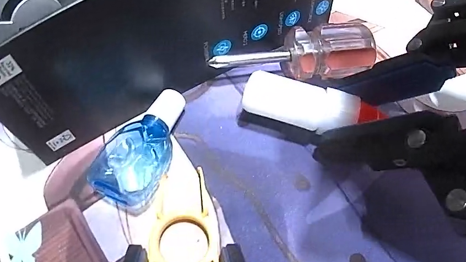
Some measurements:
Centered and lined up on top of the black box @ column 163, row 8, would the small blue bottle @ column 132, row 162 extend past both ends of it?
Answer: No.
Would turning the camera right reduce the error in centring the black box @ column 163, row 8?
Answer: No.
